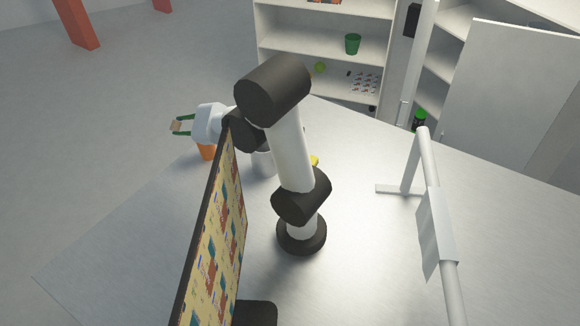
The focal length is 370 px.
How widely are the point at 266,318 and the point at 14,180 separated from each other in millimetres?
1922

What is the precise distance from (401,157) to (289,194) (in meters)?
0.510

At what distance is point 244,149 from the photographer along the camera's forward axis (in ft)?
2.672

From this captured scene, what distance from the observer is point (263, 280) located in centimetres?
88.0

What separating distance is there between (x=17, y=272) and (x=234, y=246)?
1.477 m

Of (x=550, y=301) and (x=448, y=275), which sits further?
(x=550, y=301)

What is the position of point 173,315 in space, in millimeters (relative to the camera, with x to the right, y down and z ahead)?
(-130, 170, 415)

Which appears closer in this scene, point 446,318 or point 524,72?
point 446,318

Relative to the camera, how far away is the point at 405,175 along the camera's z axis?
3.267 feet

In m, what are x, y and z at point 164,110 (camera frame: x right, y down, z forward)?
(-0.826, -0.342, 2.441)

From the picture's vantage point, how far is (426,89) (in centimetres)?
186.3

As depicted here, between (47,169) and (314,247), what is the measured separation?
1864 mm

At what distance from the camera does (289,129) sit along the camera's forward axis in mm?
699

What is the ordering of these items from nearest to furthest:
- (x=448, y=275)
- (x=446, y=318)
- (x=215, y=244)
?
(x=215, y=244), (x=448, y=275), (x=446, y=318)

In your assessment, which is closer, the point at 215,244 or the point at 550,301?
the point at 215,244

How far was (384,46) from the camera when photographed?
1.987 m

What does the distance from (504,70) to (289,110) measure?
856 millimetres

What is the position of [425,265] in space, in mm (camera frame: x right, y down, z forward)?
(259, 196, 709)

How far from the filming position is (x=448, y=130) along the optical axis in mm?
1399

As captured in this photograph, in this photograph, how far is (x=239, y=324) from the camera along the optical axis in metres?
0.800

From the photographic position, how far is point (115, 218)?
1016 mm

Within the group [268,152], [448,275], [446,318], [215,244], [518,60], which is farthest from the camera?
[518,60]

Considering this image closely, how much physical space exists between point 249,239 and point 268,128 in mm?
373
